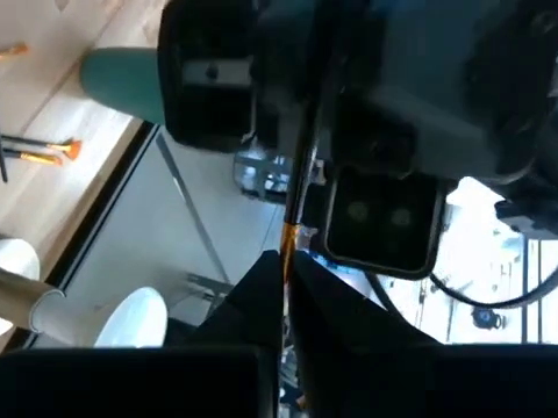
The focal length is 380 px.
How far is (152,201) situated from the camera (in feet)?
7.421

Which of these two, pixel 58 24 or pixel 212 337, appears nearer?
pixel 212 337

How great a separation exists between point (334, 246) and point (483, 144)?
74 millimetres

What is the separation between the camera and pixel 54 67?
35.0 cm

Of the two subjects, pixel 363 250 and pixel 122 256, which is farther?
pixel 122 256

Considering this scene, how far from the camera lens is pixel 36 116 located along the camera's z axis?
0.344 meters

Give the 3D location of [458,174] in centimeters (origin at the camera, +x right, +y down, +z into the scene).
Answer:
(5.6, -1.1, 12.1)

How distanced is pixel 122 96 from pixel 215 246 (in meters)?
3.251

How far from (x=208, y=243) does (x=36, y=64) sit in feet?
10.225

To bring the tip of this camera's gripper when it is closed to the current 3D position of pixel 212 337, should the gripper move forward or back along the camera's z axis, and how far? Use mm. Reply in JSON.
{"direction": "back", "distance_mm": 50}

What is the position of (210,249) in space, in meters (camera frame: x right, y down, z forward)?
(-0.628, 0.367, 3.449)

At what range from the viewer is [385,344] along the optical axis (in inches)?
2.32

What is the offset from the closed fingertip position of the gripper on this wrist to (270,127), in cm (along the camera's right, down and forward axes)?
(-0.7, -4.8, 3.3)

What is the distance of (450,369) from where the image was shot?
0.121 ft

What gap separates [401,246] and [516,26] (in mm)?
87

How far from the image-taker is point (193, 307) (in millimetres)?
3332

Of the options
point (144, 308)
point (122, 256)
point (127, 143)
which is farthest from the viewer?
point (122, 256)

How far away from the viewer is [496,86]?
10.4cm

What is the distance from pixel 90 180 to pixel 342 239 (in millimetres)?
377

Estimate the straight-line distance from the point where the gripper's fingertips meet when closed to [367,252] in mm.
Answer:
63

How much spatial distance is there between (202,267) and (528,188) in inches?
129.43

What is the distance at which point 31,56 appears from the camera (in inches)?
12.77

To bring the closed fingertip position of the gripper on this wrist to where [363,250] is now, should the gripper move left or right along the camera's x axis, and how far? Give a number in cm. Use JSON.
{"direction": "right", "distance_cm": 3.2}

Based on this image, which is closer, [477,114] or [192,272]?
[477,114]

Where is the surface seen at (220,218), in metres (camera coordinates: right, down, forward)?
(-0.549, 0.091, 3.490)

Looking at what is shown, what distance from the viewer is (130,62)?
0.363m

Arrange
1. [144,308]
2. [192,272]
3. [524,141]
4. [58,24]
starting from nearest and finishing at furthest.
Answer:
[524,141] < [144,308] < [58,24] < [192,272]
